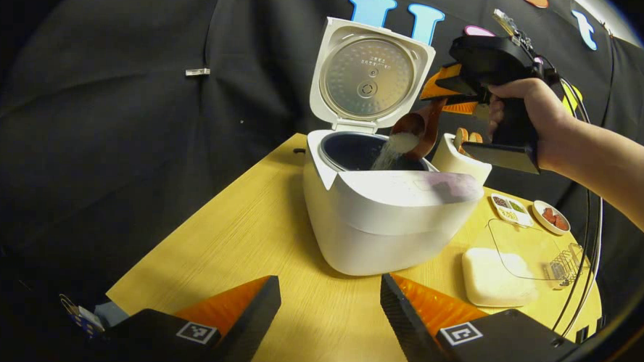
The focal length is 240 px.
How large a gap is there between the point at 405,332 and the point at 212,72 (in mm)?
934

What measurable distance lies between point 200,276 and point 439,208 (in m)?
0.341

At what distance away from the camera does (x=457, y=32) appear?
0.527 m

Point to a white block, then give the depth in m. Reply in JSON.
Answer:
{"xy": [497, 274], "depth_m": 0.309}

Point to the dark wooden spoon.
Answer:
[416,130]

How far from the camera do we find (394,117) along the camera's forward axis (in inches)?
19.39

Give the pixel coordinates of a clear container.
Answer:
(541, 250)

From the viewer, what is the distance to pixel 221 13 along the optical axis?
571 mm

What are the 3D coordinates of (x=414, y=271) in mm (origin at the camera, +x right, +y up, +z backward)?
(162, -183, -359)

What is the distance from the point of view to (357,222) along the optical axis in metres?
0.256

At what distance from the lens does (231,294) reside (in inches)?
4.58

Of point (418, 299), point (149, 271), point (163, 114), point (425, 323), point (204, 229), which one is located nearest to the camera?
point (425, 323)

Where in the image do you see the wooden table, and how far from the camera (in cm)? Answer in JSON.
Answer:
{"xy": [239, 250], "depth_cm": 34.1}

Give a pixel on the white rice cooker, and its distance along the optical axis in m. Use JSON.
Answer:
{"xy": [384, 220], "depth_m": 0.248}

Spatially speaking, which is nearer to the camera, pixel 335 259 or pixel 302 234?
pixel 335 259

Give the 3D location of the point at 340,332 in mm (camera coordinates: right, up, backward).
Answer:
(22, -227, -243)

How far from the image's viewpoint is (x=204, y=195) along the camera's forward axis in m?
0.916

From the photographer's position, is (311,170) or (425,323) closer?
(425,323)

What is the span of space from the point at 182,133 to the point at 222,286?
0.692 meters

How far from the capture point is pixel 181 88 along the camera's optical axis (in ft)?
2.095

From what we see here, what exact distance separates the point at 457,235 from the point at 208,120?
3.008 feet

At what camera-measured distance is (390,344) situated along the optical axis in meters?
0.227
